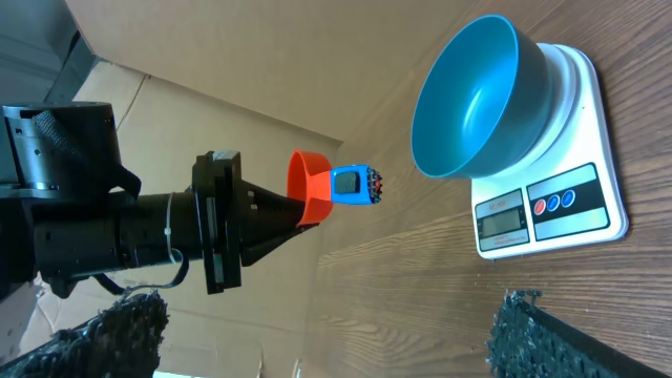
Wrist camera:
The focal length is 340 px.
Query: How far away does the cardboard wall at (210, 116) sit from the point where this was shot (centimeters)?
Result: 102.0 centimetres
Query: Out of point (282, 233) and point (294, 327), which one is the farther away?
Result: point (294, 327)
Query: Work out how far point (612, 19) is from the camera's viewpoint. (in centimeters)
Result: 31.8 centimetres
Query: need distance the cardboard wall at (210, 116) to point (612, 19)
(in centimeters)
Result: 94.5 centimetres
Query: Estimate depth: point (408, 188). (in centimeters)
Result: 61.3 centimetres
